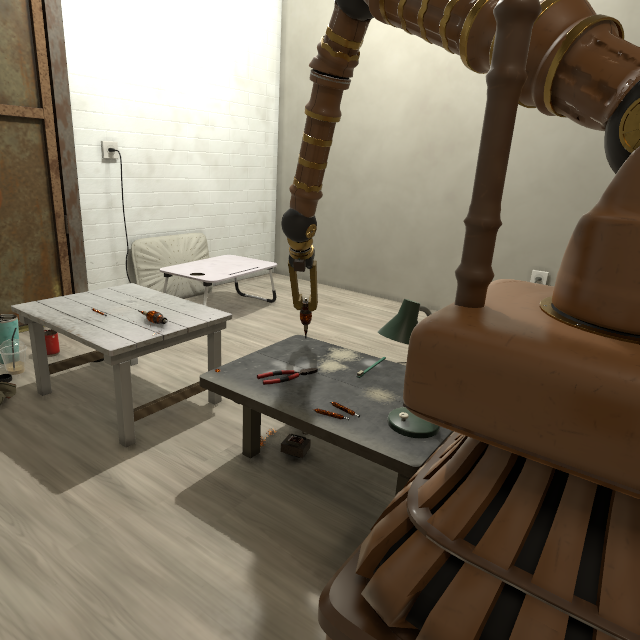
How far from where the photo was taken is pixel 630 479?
0.48m

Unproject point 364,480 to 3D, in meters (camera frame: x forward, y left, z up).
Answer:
(1.415, -0.130, -0.468)

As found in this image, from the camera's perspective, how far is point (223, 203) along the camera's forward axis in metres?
3.25

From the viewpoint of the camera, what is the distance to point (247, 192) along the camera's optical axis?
340.9 centimetres

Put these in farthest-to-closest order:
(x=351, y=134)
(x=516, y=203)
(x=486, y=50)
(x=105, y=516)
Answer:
(x=351, y=134) → (x=516, y=203) → (x=105, y=516) → (x=486, y=50)

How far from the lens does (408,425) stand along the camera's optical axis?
1124mm

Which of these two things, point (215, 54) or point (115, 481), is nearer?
point (115, 481)

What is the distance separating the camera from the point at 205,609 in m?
0.99

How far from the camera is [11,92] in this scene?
2.14 m

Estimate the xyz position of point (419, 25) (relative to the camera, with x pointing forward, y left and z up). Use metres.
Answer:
(0.805, -0.165, 0.488)

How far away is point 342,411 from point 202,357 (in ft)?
3.77

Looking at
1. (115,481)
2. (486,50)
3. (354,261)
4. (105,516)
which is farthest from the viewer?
(354,261)

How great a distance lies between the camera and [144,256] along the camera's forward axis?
276.0 cm

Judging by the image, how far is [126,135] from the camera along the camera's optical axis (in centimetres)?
258.3

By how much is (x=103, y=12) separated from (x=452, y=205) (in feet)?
6.83

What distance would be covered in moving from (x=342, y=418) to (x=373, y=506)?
1.046ft

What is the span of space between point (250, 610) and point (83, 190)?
2.20 m

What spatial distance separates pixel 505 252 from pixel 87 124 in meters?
2.32

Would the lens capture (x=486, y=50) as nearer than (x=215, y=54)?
Yes

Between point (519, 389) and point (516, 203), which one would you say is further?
point (516, 203)

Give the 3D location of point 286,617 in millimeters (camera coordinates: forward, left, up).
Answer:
(980, 68, -601)

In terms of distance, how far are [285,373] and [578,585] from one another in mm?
950

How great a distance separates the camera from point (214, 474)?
1401 millimetres
